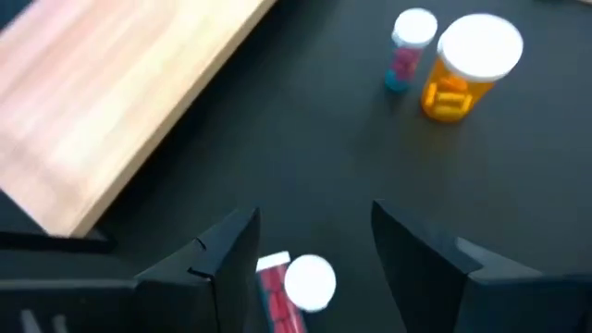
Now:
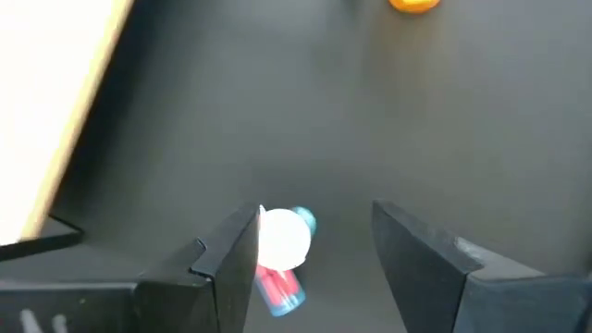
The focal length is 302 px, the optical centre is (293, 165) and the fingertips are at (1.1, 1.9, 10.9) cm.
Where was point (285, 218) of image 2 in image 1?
[311, 263]
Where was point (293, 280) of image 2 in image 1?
[302, 329]
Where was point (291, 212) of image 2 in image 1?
[317, 257]
